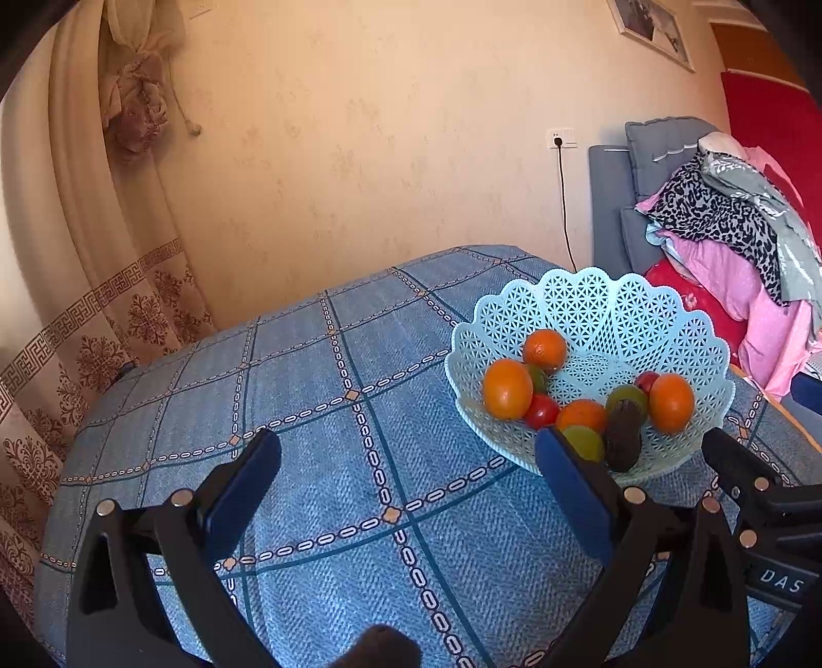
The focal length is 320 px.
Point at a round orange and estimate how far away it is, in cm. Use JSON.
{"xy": [506, 384], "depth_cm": 19.3}
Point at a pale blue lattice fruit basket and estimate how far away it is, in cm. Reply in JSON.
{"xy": [623, 328], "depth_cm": 23.8}
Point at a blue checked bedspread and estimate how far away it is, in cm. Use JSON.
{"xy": [389, 516], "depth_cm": 18.2}
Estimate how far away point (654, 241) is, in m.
0.988
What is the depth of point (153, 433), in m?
0.270
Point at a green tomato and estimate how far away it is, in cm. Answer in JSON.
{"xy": [583, 439], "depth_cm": 14.4}
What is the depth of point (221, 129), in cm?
72.2
